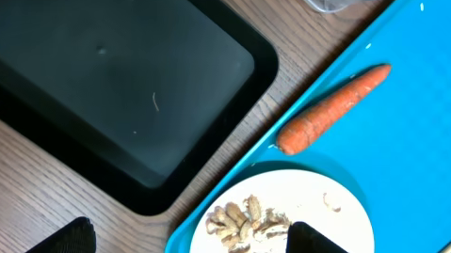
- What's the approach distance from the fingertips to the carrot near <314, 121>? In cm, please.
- 18cm.
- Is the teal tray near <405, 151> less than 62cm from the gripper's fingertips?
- Yes.
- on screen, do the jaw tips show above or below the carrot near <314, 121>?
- In the image, the jaw tips are below the carrot near <314, 121>.
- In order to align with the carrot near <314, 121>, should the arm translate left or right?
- Right, judging by the image.
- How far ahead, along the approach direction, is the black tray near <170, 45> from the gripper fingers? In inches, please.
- Approx. 8in.
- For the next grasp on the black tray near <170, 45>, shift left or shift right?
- That's left.
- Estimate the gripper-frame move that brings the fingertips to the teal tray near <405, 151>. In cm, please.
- It's 22cm to the right, 9cm down and 20cm forward in the gripper's frame.
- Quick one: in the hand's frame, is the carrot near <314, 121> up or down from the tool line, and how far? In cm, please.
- For the arm to point straight at the carrot near <314, 121>, its up/down shift in the gripper's frame is 5cm down.
